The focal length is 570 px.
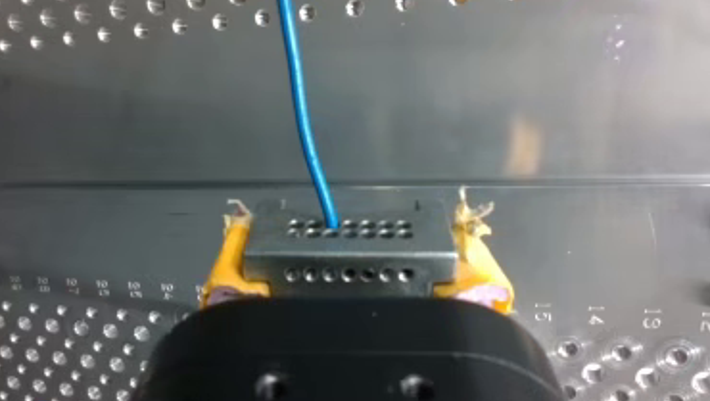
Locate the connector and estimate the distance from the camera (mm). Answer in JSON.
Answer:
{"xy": [350, 265], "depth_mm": 116}

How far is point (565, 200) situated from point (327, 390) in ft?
0.57

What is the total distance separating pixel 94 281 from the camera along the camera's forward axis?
0.30 metres

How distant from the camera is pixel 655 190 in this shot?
21.2 centimetres

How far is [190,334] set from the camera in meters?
0.08

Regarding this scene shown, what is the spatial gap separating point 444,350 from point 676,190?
0.17m

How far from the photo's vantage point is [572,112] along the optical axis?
0.21 metres

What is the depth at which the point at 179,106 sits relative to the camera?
26.1cm

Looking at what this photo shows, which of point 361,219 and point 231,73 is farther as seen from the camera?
point 231,73

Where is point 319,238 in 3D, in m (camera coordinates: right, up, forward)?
(-0.007, -0.008, 0.120)

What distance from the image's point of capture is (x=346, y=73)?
235mm

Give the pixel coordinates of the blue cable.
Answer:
(300, 91)

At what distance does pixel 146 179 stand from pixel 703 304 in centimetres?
24.4

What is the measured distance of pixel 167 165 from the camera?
27.2cm

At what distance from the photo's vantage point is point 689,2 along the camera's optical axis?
0.19 m

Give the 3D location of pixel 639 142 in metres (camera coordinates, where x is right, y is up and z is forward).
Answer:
(0.103, 0.021, 0.209)

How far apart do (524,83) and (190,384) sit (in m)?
0.18

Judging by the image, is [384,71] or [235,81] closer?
[384,71]

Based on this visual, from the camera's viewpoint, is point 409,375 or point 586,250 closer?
point 409,375
